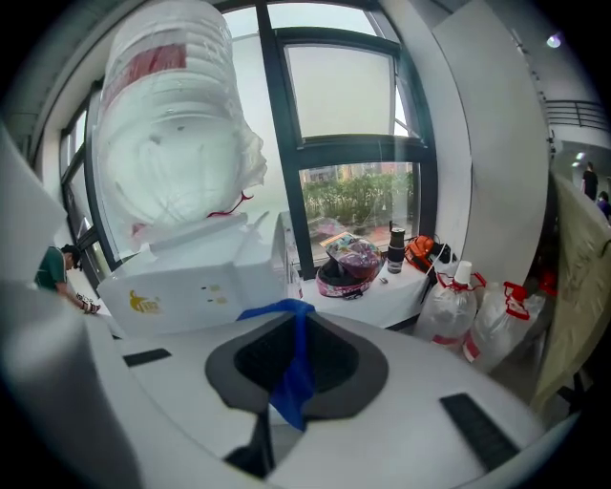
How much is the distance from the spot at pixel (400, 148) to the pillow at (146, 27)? pillow not visible
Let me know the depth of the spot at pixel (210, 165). ~14.6cm
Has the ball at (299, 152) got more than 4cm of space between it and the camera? ball not visible
